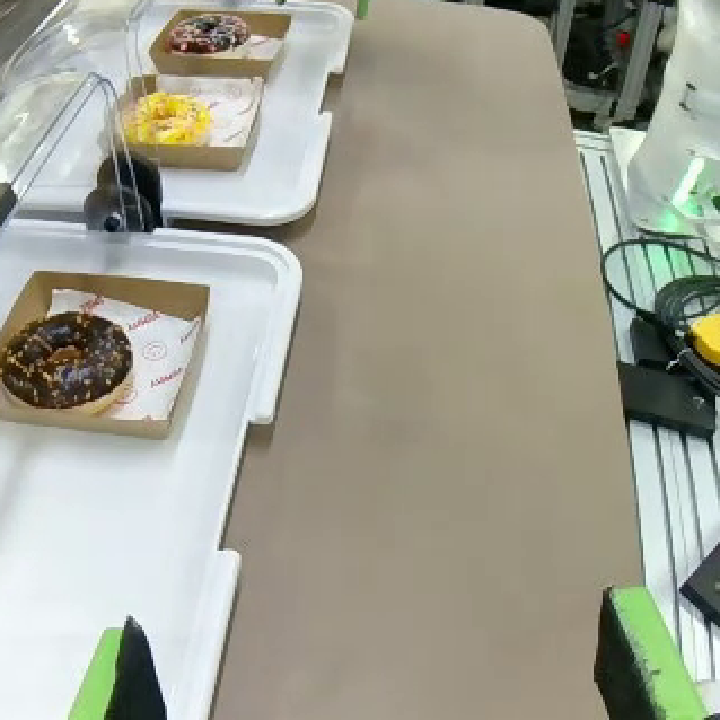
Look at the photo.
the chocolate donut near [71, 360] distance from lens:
55.1cm
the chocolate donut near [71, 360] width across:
9.1cm
